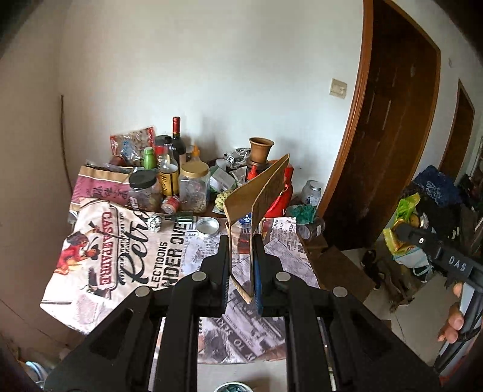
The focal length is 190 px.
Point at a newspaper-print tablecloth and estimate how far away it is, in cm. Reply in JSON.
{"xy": [127, 259], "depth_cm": 40.9}
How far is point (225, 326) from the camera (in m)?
0.316
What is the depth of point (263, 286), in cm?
7.4
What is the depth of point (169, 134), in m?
0.733
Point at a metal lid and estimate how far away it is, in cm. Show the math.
Position in the image: (206, 226)
Endpoints: (195, 226), (219, 228)
Size in the image = √((219 - 195)² + (228 - 226)²) = 24 px
Physical size ≈ 7.3 cm
Distance from the camera = focal length × physical size / size in the image = 190 × 7.3 / 24 = 57.8 cm
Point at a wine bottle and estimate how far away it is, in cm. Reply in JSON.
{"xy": [178, 142], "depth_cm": 60.4}
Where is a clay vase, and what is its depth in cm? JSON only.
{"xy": [260, 149], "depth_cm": 58.2}
